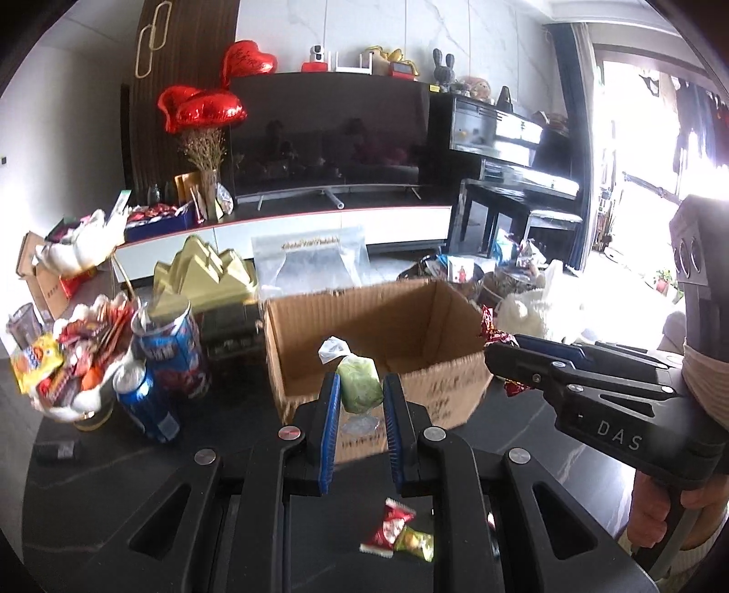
Operator: Depth estimate for the green wrapped candy near <361, 383>, please. Use mm.
Robot: 122 mm
Operator: Depth estimate for the gold pyramid stand near <201, 278>, please. Use mm.
Robot: 401 mm
Operator: Depth estimate for the open cardboard box near <460, 379>, please. Use mm.
Robot: 260 mm
